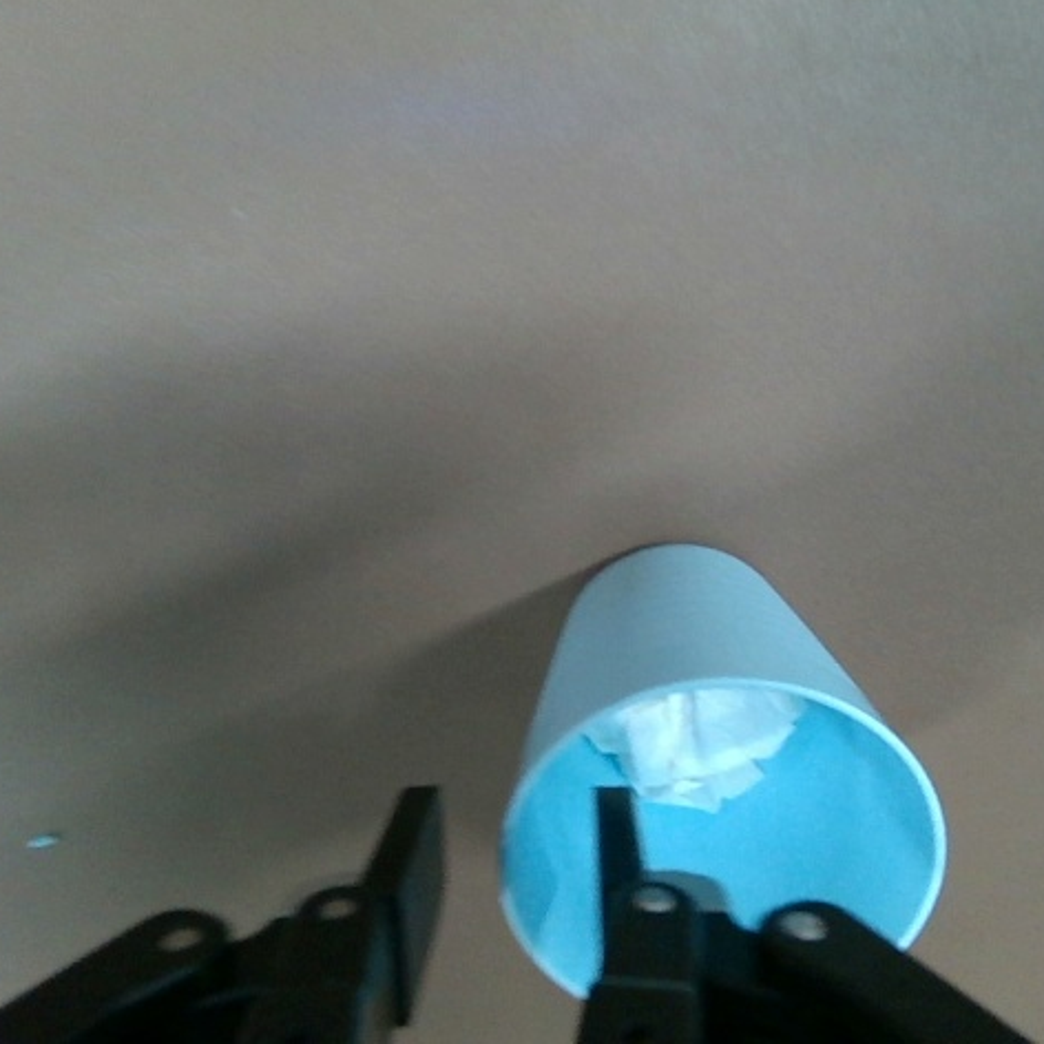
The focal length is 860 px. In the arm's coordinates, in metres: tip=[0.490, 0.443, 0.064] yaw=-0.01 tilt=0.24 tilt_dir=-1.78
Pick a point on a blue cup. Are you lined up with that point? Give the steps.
Blue cup: pixel (841, 828)
Going straight down, the gripper lands at: (517, 828)
Error right in the image ≈ 0.062 m
Error up in the image ≈ -0.001 m
Image right, in the arm's axes = (cos(yaw), sin(yaw)) = (cos(-0.01), sin(-0.01)) = (1.000, -0.010)
Image up, in the arm's axes = (-sin(yaw), cos(yaw)) = (0.010, 1.000)
Move = error right × image right + error up × image up = 0.062 × (1.000, -0.010) + (-0.001) × (0.010, 1.000) = (0.062, -0.002) m
Goal = tip + move = (0.490, 0.443) + (0.062, -0.002) = (0.552, 0.441) m
Distance to move = √(0.062² + (-0.002)²) = 0.062 m
Lined up (within 0.02 m)? 0.062 ≥ 0.02, so no
